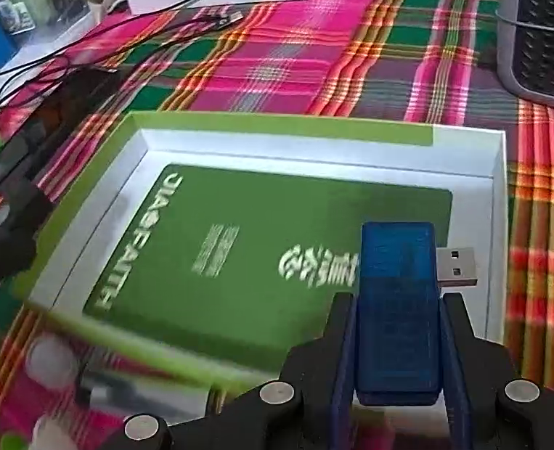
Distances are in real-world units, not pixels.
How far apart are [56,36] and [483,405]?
2.244 feet

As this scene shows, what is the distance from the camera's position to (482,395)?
7.2 centimetres

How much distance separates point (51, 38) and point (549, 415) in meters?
0.70

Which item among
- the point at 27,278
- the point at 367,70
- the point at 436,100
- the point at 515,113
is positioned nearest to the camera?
the point at 27,278

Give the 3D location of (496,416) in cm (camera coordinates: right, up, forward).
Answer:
(3.8, -3.6, 6.9)

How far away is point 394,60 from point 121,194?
0.734 feet

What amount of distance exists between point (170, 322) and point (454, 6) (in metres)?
0.37

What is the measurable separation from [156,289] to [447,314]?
17.0cm

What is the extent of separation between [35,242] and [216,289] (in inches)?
3.76

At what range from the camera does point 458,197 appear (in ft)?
0.73

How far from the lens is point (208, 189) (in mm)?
270

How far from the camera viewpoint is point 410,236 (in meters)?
0.13

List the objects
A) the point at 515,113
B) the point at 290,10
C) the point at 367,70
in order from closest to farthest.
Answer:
the point at 515,113, the point at 367,70, the point at 290,10

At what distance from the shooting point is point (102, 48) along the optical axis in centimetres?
47.1

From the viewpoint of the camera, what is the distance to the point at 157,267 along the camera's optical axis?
0.24m

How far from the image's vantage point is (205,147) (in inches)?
11.32

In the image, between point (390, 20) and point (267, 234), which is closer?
point (267, 234)

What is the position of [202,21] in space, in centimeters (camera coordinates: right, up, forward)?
(-8.8, 21.2, 44.0)

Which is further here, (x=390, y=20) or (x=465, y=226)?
(x=390, y=20)

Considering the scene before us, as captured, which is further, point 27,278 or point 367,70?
point 367,70

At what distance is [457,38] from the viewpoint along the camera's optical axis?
0.33 m

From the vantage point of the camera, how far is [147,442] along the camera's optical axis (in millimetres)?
72

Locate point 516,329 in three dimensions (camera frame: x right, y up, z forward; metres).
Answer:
(0.102, -0.048, 0.171)
